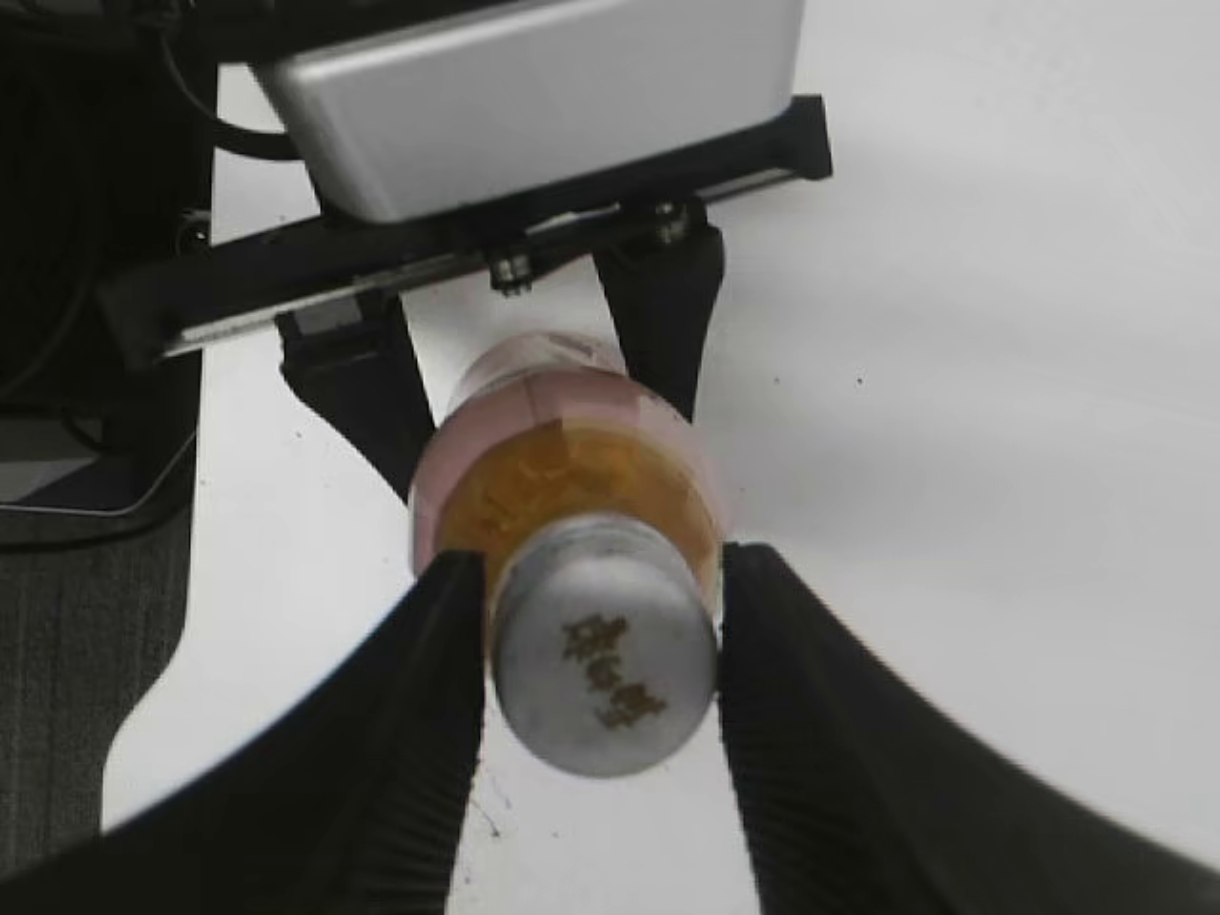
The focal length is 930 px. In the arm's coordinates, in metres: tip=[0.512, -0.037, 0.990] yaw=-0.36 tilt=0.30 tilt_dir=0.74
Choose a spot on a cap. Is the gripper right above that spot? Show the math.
Cap: at (605, 647)
Going straight down, the gripper lands at: (605, 618)
Gap right in the image ~ -0.001 m
Gap up in the image ~ 0.000 m
Image right, in the arm's axes = (cos(yaw), sin(yaw)) = (cos(-0.36), sin(-0.36)) = (0.936, -0.352)
Image up, in the arm's axes = (-sin(yaw), cos(yaw)) = (0.352, 0.936)
Move = gap right * image right + gap up * image up = -0.001 * (0.936, -0.352) + 0.000 * (0.352, 0.936) = (-0.001, 0.000) m
New position = tip + move = (0.512, -0.037) + (-0.001, 0.000) = (0.511, -0.037) m
Distance to move = sqrt((-0.001)**2 + 0.000**2) = 0.001 m
Lined up (within 0.02 m)? 0.001 < 0.02, so yes
